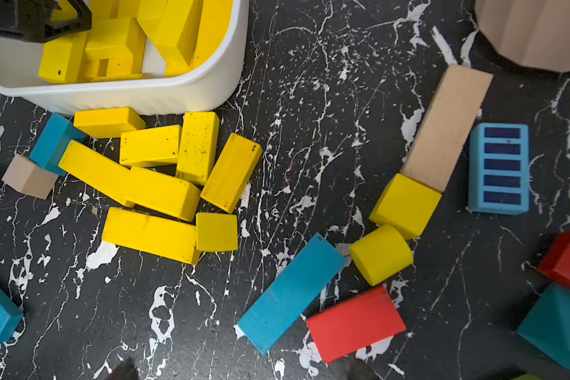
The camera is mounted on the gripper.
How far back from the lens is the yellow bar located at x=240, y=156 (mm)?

~241 mm

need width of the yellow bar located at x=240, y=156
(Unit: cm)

~3.2 cm

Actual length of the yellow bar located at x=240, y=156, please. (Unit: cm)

~5.8 cm

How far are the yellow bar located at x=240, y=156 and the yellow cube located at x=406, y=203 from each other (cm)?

~12.9 cm

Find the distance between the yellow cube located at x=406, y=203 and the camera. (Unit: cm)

~19.0 cm

